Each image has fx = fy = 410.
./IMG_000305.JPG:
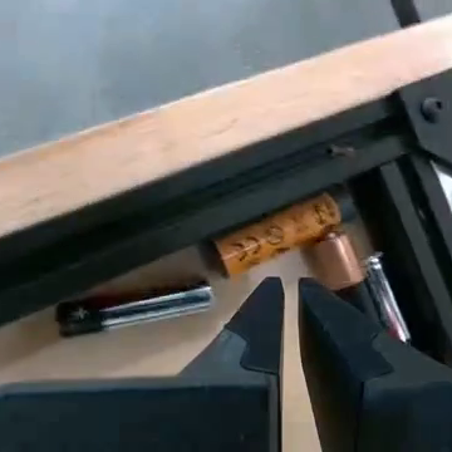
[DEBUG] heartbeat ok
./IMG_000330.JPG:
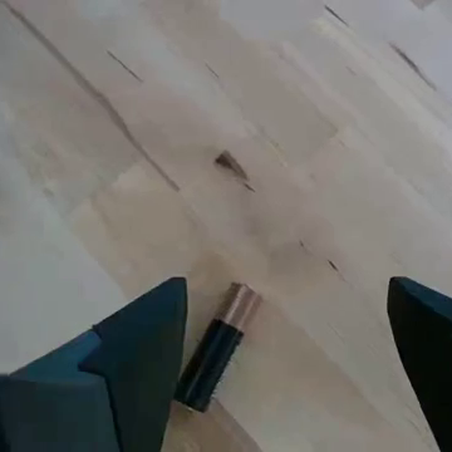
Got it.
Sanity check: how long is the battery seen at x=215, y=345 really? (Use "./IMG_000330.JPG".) Approximately 5cm.
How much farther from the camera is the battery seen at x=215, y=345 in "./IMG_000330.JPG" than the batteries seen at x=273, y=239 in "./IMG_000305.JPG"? 3cm.
